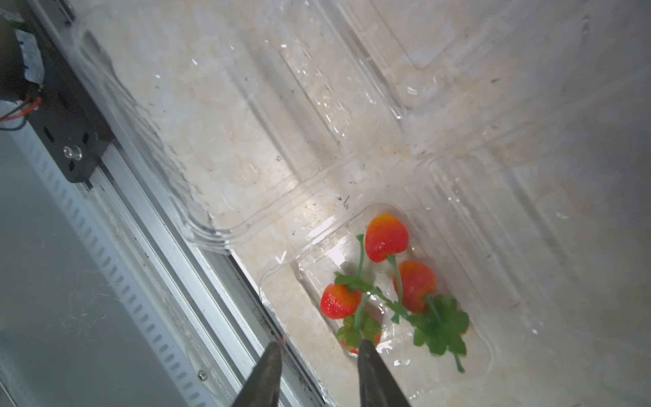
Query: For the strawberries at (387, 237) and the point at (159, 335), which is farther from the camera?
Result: The point at (159, 335)
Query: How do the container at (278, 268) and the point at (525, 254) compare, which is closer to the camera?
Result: The point at (525, 254)
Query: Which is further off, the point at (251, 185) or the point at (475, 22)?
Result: The point at (251, 185)
